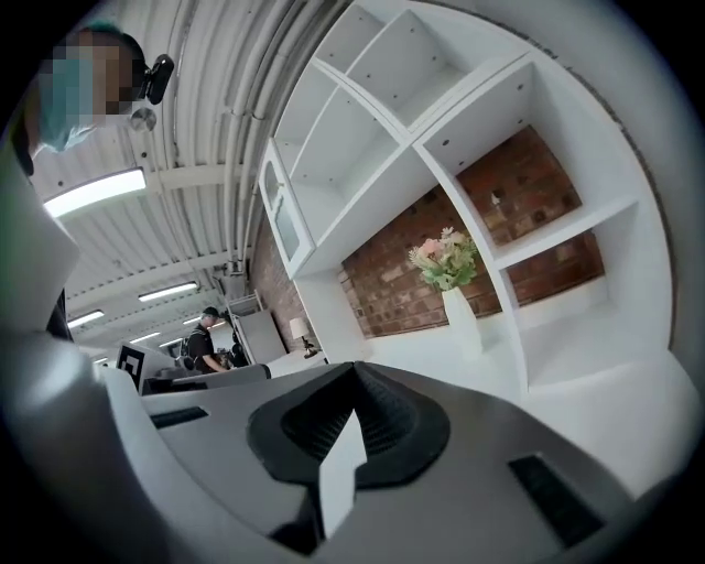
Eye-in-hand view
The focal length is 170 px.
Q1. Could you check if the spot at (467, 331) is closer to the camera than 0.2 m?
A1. no

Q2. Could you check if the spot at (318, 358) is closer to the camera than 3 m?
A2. yes

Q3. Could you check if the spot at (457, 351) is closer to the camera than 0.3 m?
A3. no

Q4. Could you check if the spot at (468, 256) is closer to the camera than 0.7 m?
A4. yes

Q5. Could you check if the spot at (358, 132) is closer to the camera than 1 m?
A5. yes

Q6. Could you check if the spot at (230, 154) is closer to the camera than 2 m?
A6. yes

